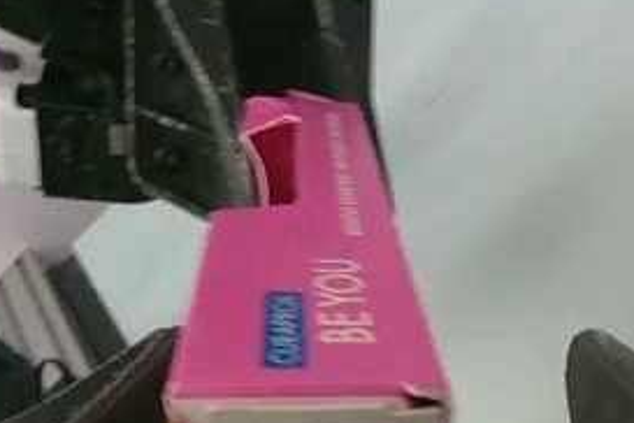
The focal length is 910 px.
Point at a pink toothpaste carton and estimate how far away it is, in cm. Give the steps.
Position in the image: (307, 396)
Edges: (169, 379), (441, 370)
Apparent size = √((441 - 169)² + (379 - 370)²) = 272 px
Actual size ≈ 3.1 cm
Depth = focal length × actual size / apparent size = 910 × 3.1 / 272 = 10.4 cm
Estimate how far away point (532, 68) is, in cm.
68.5
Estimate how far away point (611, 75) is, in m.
0.638
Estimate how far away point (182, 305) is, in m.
0.745
